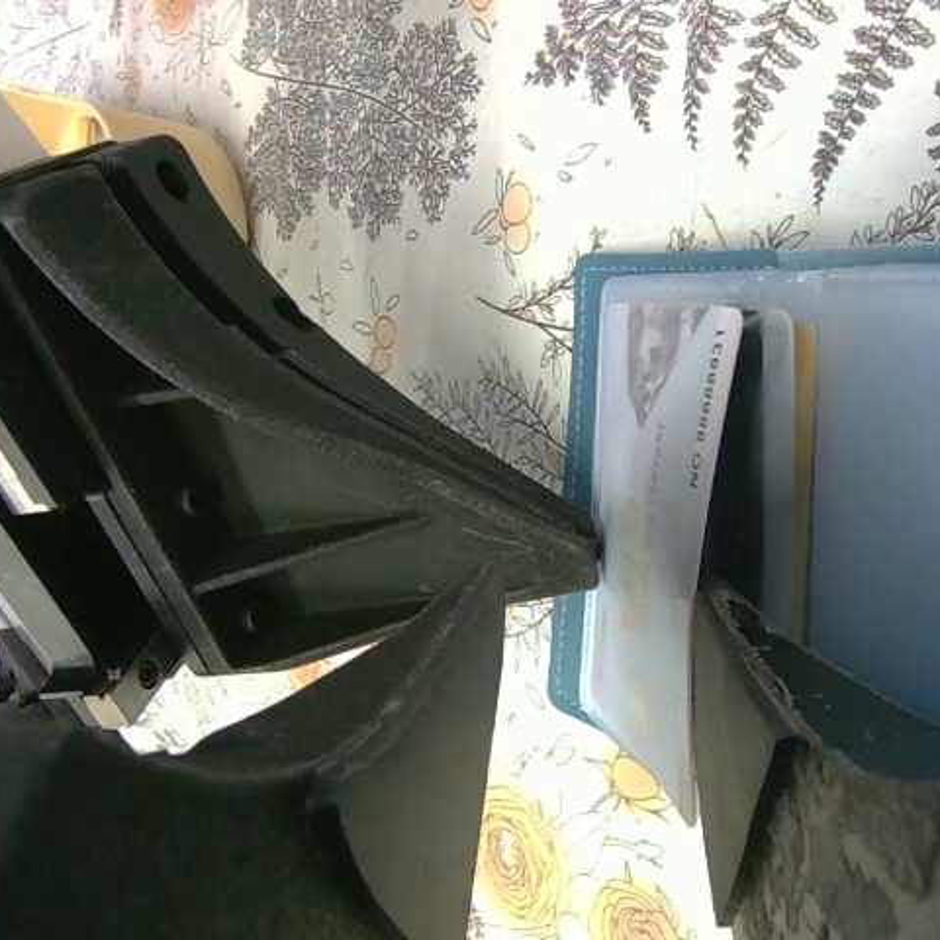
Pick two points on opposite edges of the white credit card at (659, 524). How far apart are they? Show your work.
Actual size: about 8.9 cm
Edge pixels: (644, 763), (673, 304)
Apparent size = sqrt((673 - 644)^2 + (763 - 304)^2) = 460 px
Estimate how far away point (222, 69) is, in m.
0.291
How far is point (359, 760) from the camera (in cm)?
6.5
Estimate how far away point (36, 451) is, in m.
0.139
